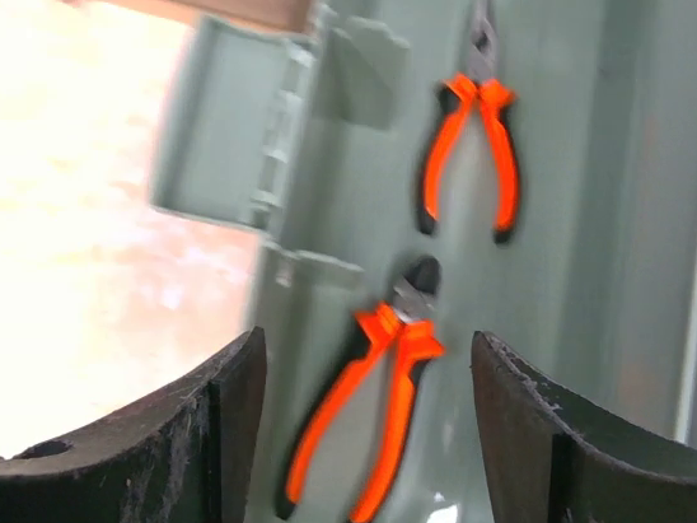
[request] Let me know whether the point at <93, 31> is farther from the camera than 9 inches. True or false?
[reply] true
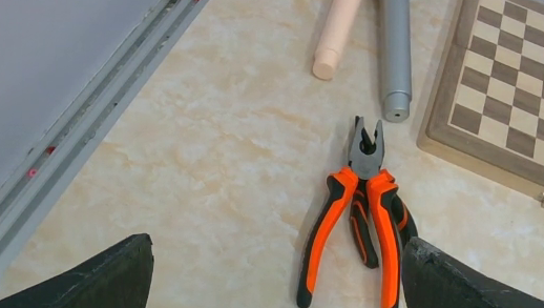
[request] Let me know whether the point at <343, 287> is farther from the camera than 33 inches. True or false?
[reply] false
